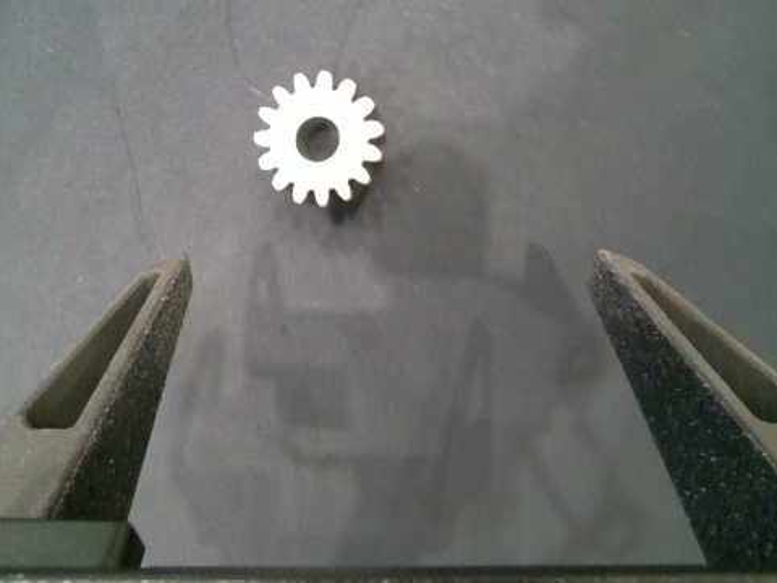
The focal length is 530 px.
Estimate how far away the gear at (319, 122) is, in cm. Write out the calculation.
Real size ≈ 4.0 cm
Edge pixels: (314, 196), (323, 71)
Apparent size = sqrt((323 - 314)^2 + (196 - 71)^2) = 125 px
Distance from the camera = focal length * real size / apparent size = 530 * 4.0 / 125 = 17.0 cm
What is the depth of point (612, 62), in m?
0.177
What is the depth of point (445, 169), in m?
0.191
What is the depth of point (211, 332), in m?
0.217
